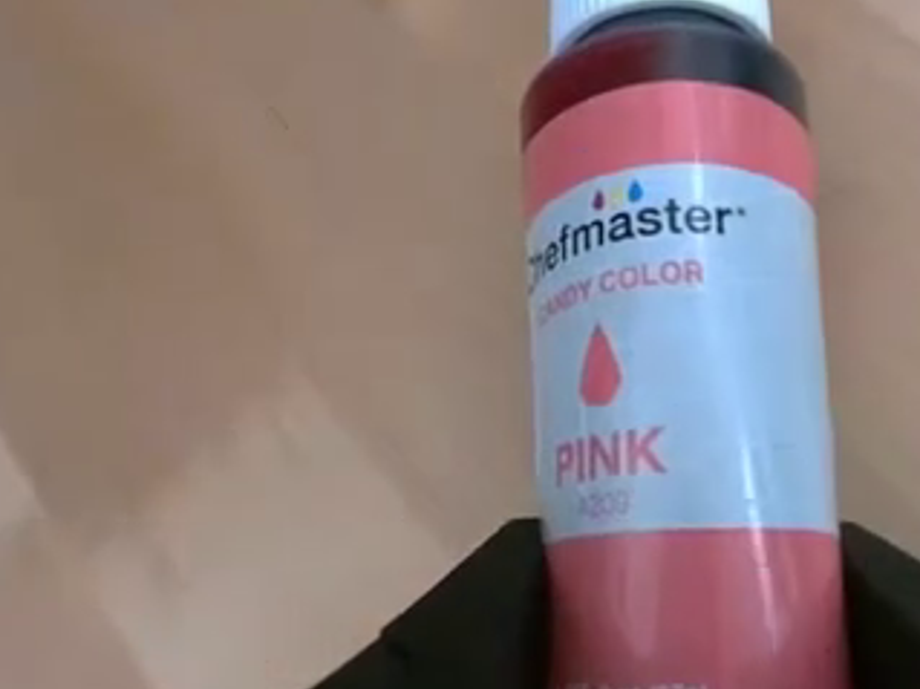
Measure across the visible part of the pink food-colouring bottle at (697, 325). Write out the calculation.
Actual size ≈ 3.0 cm
Edge pixels: (533, 331), (821, 321)
Size in the image = √((821 − 533)² + (331 − 321)²) = 288 px
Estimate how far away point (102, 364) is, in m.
0.144
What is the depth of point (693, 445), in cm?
8.7
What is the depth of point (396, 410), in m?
0.130
